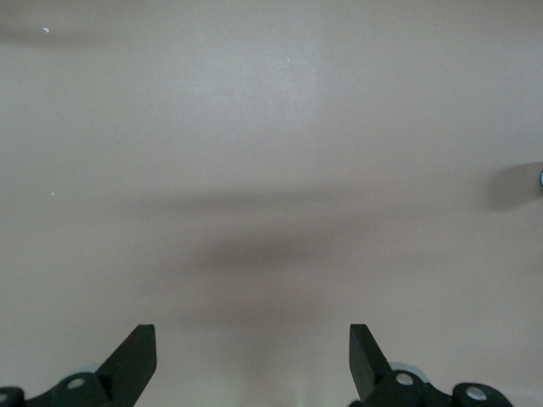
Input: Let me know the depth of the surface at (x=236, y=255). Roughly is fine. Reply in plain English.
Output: 59 cm, roughly.
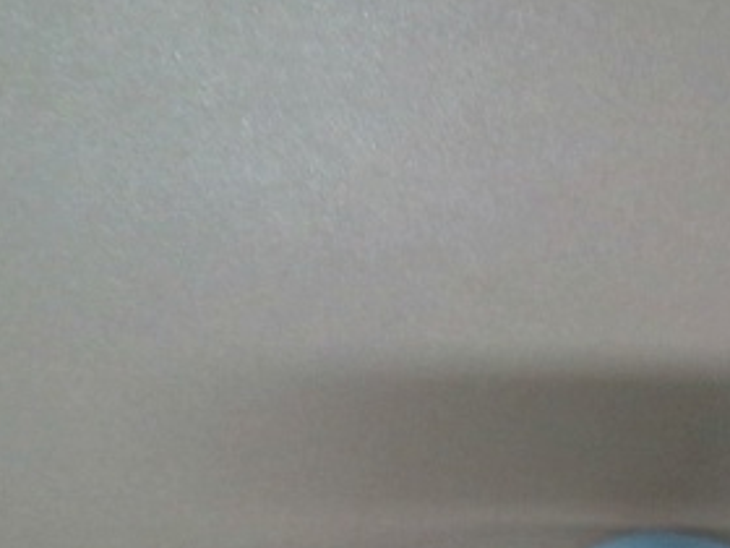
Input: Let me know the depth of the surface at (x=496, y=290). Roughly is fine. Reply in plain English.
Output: 21 cm, roughly.
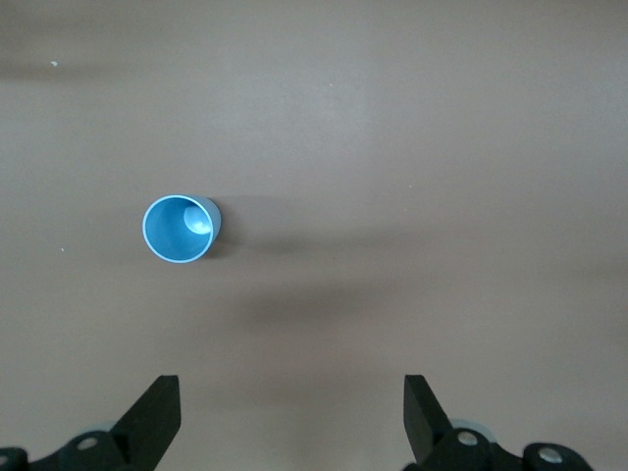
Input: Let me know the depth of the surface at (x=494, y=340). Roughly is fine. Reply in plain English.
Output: 60 cm, roughly.
